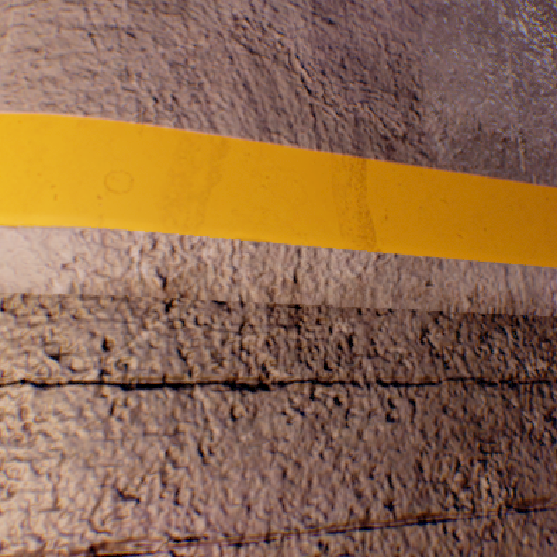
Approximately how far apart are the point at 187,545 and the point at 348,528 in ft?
1.40

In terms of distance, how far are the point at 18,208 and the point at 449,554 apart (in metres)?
1.52

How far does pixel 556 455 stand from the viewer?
1.45m

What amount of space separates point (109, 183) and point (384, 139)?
87 cm

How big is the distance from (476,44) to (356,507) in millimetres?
1695

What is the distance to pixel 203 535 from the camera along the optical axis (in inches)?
45.7

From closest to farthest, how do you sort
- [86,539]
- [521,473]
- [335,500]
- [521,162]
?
[86,539]
[335,500]
[521,473]
[521,162]

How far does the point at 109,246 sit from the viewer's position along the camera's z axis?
1212 mm

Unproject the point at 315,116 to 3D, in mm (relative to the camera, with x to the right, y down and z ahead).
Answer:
(124, -525, 1428)

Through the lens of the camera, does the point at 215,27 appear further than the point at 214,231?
Yes

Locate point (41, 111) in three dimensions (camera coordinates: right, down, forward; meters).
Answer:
(-0.64, -0.45, 1.25)

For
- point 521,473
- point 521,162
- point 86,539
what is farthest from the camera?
point 521,162

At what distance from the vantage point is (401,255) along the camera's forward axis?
1.40m

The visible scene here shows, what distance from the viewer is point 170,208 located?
1252 mm

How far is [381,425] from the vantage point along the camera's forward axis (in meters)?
1.33

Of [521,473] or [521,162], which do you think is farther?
[521,162]

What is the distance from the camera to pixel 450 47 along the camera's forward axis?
1638 mm

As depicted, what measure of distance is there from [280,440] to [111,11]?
1330mm

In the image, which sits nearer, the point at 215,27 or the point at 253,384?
the point at 253,384

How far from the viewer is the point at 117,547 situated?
1.11 meters

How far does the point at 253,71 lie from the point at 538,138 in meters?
1.11

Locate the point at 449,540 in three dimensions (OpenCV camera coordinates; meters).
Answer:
(0.50, 0.76, 1.30)

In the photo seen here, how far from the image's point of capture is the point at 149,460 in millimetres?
1166
